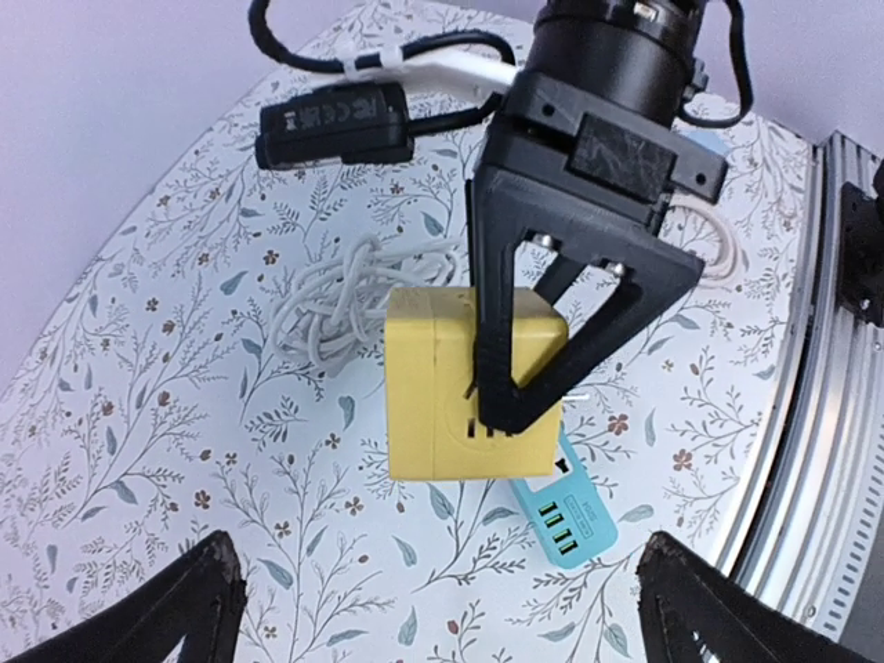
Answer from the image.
1. What's nearer the fingertips, the teal power strip near (x=575, y=528) or the glossy yellow cube adapter near (x=439, y=442)?
glossy yellow cube adapter
